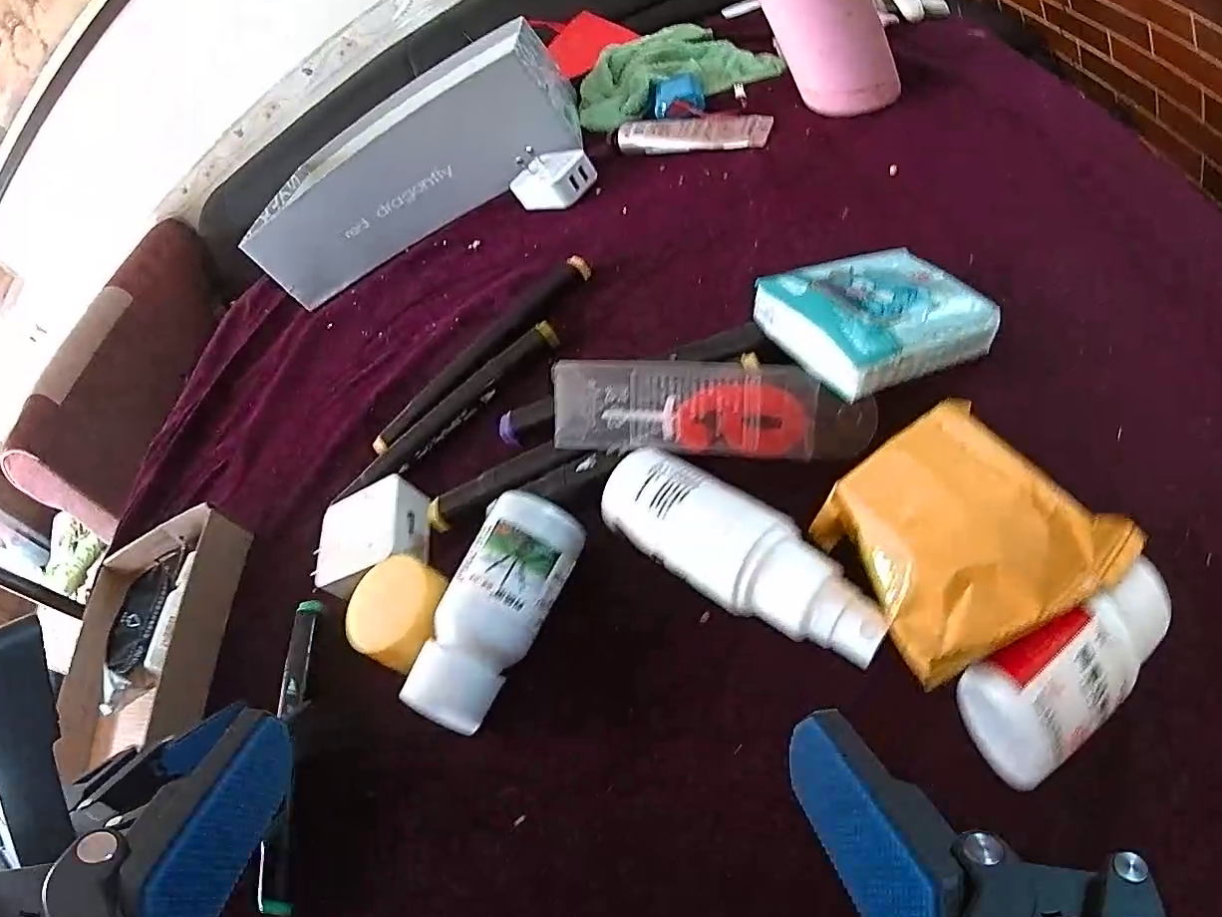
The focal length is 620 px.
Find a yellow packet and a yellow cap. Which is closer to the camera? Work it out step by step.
Yellow packet: at (978, 550), depth ≈ 11.7 cm
Yellow cap: at (397, 595), depth ≈ 21.8 cm
Depths: 11.7 < 21.8
Answer: yellow packet
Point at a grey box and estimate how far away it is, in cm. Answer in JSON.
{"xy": [436, 150], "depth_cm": 37.7}
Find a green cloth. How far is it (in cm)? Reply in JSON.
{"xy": [618, 91], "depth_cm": 39.2}
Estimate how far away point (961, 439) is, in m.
0.132
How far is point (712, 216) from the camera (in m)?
0.275
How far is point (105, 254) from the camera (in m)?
1.604
